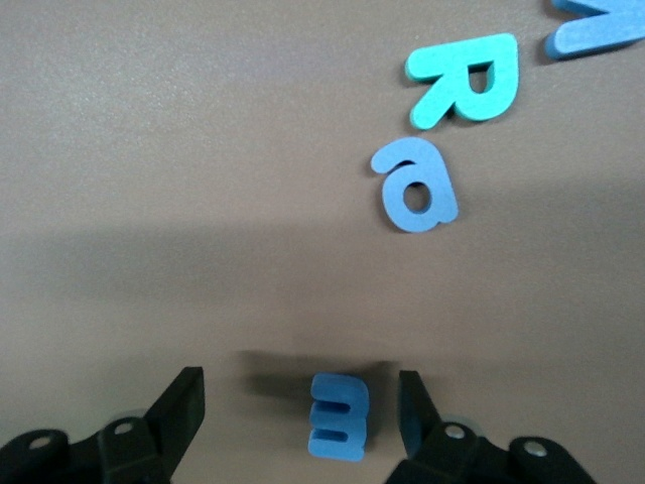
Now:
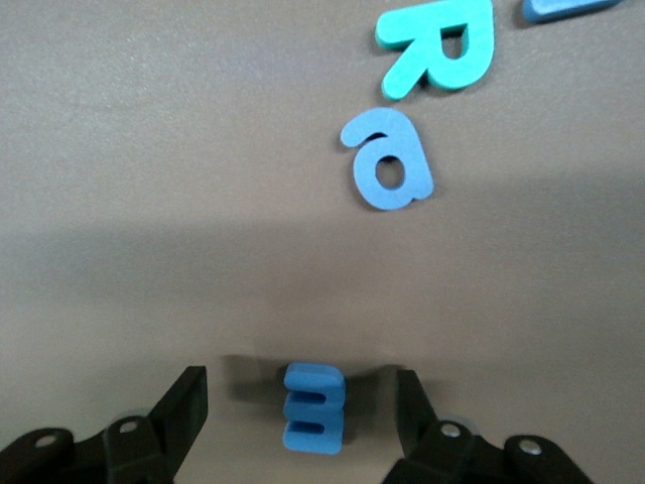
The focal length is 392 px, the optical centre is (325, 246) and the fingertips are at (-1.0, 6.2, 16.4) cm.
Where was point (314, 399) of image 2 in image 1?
[339, 409]
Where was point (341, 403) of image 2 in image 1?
[364, 413]
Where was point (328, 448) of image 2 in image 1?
[350, 455]
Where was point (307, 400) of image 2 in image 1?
[332, 410]
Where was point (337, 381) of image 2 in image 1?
[361, 393]
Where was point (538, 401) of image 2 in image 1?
[544, 405]
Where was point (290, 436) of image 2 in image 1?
[315, 443]
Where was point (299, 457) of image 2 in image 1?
[321, 461]
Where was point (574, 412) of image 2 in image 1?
[580, 416]
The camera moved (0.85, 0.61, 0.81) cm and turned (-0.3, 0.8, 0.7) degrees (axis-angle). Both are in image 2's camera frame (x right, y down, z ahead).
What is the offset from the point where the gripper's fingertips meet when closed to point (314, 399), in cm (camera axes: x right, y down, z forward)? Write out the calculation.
In image 1: (339, 409)
Lens distortion: small
Without the rotation = (339, 409) rotated by (0.3, -0.8, -0.7) degrees = (335, 406)
Disparity in x = 335 − 314 = 21 px
Pixels from centre = 335 − 325 = 10 px
Depth = (focal length × move right − pixels from centre × move ahead) ÷ disparity = (392 × 0.85 − 10 × 0.81) ÷ 21 = (333.2 − 8.1) ÷ 21 = 325.1 ÷ 21 = 15.5 cm
Right of the camera = (x − centre x) × depth ÷ focal length = (314 − 325) × 15.5 ÷ 392 = -0.4 cm
Down from the camera = (y − centre y) × depth ÷ focal length = (399 − 246) × 15.5 ÷ 392 = 6.0 cm
Offset = (right, down, depth) − fingertips = (-0.4, 6.0, 15.5) − (-1.0, 6.2, 16.4) = (0.6, -0.2, -0.9) cm
If I closed now, would that point be between the fingertips? yes
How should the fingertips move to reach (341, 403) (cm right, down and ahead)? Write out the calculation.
In image 1: (364, 413)
Lens distortion: small
Without the rotation = (364, 413) rotated by (0.3, -0.8, -0.7) degrees = (360, 410)
Disparity in x = 360 − 341 = 19 px
Pixels from centre = 360 − 325 = 35 px
Depth = (focal length × move right − pixels from centre × move ahead) ÷ disparity = (392 × 0.85 − 35 × 0.81) ÷ 19 = (333.2 − 28.35) ÷ 19 = 304.85 ÷ 19 = 16.0 cm
Right of the camera = (x − centre x) × depth ÷ focal length = (341 − 325) × 16.0 ÷ 392 = 0.7 cm
Down from the camera = (y − centre y) × depth ÷ focal length = (403 − 246) × 16.0 ÷ 392 = 6.4 cm
Offset = (right, down, depth) − fingertips = (0.7, 6.4, 16.0) − (-1.0, 6.2, 16.4) = (1.7, 0.2, -0.4) cm
If I closed now, would that point be between the fingertips? yes
